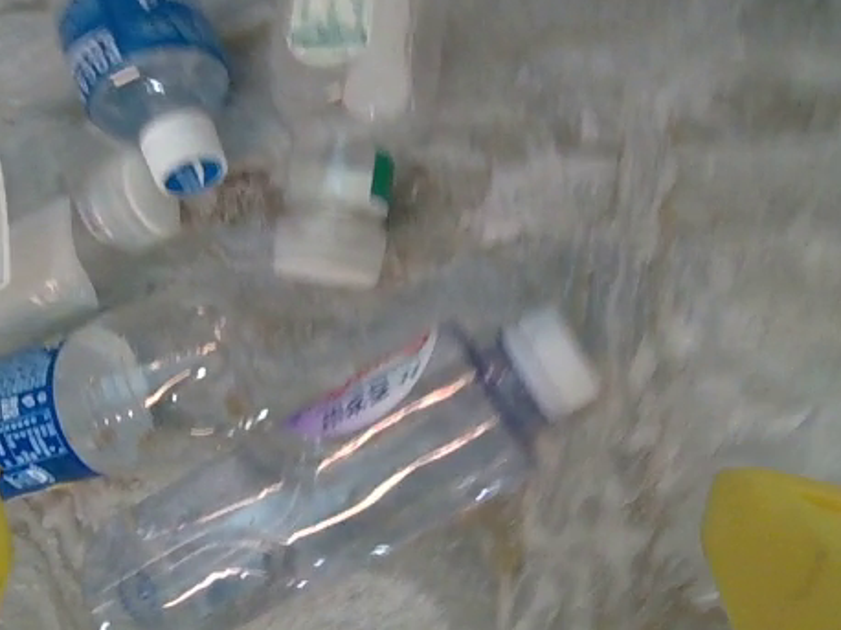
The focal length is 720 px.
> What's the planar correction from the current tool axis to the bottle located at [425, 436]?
right by 2.3 cm / down by 7.3 cm
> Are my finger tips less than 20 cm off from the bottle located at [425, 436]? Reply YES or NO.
YES
